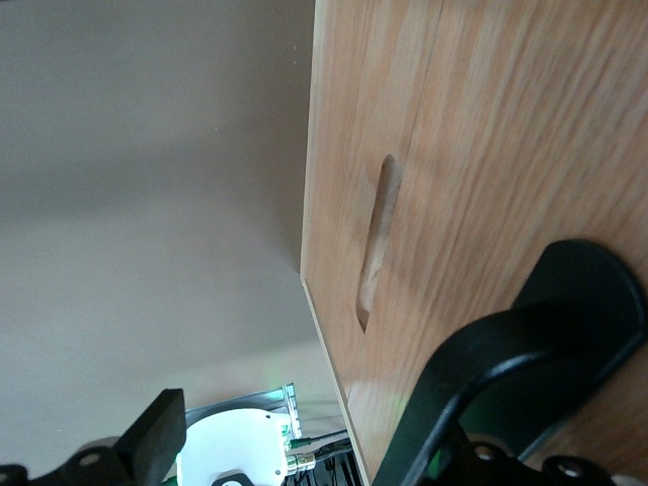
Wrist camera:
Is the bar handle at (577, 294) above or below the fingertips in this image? Above.
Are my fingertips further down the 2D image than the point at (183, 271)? Yes.
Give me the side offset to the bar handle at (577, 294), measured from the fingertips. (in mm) Right: 76 millimeters.
